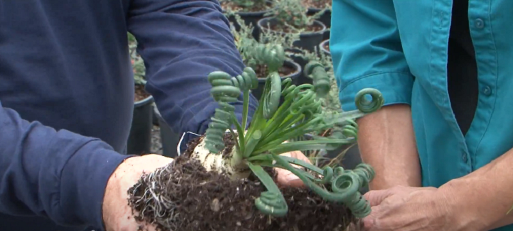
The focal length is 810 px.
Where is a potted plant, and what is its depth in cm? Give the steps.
Location: (140, 106)
Opposite edges: (131, 34), (142, 154)
Size in pixels = √((142 - 131)² + (154 - 34)²) = 121 px
Real size ≈ 40.3 cm
Distance from the camera = focal length · real size / size in pixels = 810 · 40.3 / 121 = 269.8 cm
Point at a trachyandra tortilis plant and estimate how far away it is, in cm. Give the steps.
Location: (283, 131)
Opposite edges: (216, 110), (372, 169)
Size in pixels = √((372 - 216)² + (169 - 110)²) = 167 px
Real size ≈ 24.0 cm
Distance from the camera = focal length · real size / size in pixels = 810 · 24.0 / 167 = 116.4 cm
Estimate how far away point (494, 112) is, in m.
1.37
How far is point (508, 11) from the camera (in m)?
1.31
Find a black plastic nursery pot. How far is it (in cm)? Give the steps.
Location: (304, 37)
Opposite edges: (258, 22), (322, 40)
Size in pixels = √((322 - 258)² + (40 - 22)²) = 66 px
Real size ≈ 28.5 cm
Distance from the camera = focal length · real size / size in pixels = 810 · 28.5 / 66 = 349.8 cm
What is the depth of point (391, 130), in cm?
157.0
